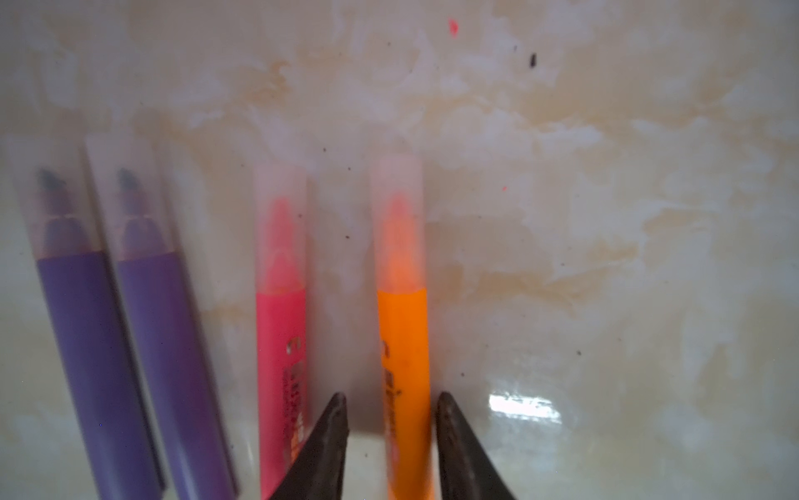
[request] Distance of the orange pen at (395, 176) from the gripper fingertips? Tell me briefly.
[reply] approx 73 millimeters
[request] how far in front of the tool tip is the pink pen at (281, 181), along the approach
Tell me briefly.
[reply] 29 millimeters in the pointing direction.
[request] What offset, measured in the gripper's frame, separates the fingertips from the purple pen at (145, 257)? Tell me briefly.
[reply] The fingertips need to go 76 millimeters to the left, 46 millimeters up and 18 millimeters forward.
[request] How far up or down in the gripper frame must the TCP shift to be aligned with the pink pen at (281, 181)? Tell me briefly.
[reply] Just 66 millimeters up.
